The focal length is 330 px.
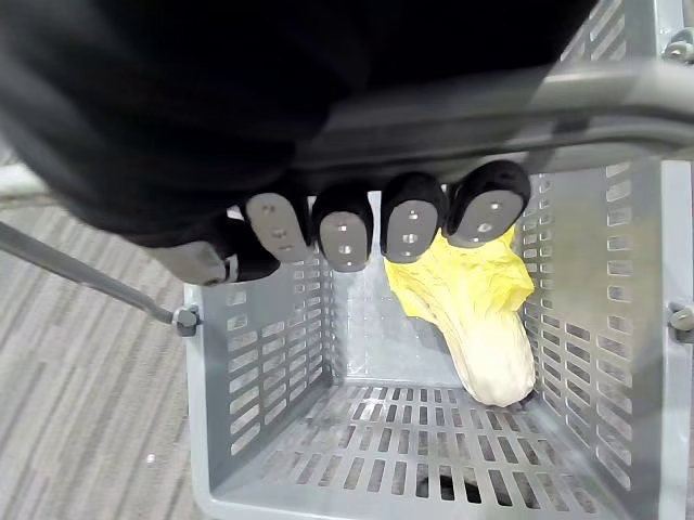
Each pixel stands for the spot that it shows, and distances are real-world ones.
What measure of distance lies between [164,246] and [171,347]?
93.2 cm

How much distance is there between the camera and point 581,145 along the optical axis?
0.064m

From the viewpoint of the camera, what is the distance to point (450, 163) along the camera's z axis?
72mm

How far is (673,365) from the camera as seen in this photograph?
12.3cm

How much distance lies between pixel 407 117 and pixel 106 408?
1070mm

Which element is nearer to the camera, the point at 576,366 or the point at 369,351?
the point at 576,366

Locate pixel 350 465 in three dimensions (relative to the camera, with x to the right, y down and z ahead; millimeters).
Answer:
(8, 126, 213)

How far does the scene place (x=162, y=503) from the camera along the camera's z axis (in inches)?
27.59

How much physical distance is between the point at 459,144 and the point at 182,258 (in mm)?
71

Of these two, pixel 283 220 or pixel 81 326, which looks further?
pixel 81 326

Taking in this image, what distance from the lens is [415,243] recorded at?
9.1cm

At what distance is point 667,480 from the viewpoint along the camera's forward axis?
0.402 ft

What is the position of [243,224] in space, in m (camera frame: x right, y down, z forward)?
(-0.028, -0.014, 0.096)

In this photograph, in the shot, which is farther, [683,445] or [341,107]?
[683,445]

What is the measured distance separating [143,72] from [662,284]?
17.6cm

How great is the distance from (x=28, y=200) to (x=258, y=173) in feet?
0.238

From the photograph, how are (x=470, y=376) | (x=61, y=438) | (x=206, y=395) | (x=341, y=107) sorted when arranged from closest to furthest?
(x=341, y=107), (x=206, y=395), (x=470, y=376), (x=61, y=438)

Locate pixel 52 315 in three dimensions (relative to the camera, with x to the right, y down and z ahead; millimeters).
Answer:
(-936, 142, 1067)

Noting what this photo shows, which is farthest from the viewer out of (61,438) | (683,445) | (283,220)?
(61,438)

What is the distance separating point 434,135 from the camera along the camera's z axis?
0.063m

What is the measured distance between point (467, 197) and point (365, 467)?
0.645 feet

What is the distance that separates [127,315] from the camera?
0.978 meters

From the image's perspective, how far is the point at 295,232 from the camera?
8.9 centimetres
